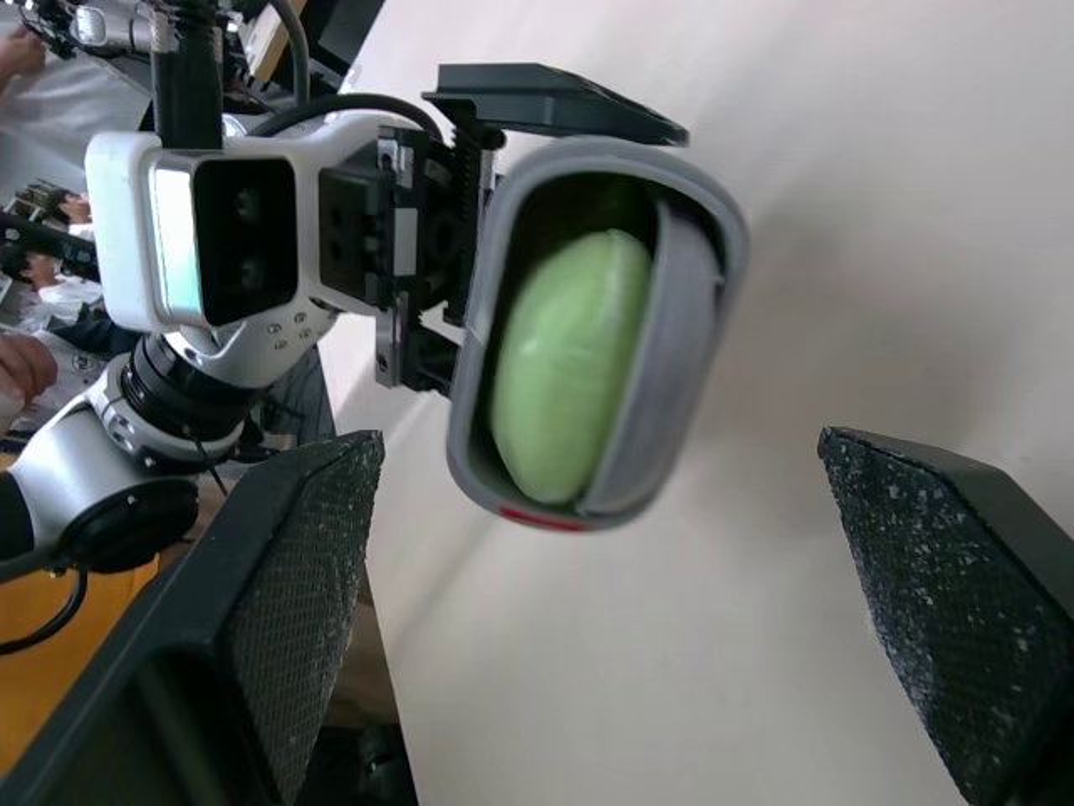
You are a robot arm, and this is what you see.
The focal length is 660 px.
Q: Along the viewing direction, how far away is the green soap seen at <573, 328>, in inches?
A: 4.0 inches
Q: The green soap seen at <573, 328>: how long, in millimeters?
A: 46 millimeters
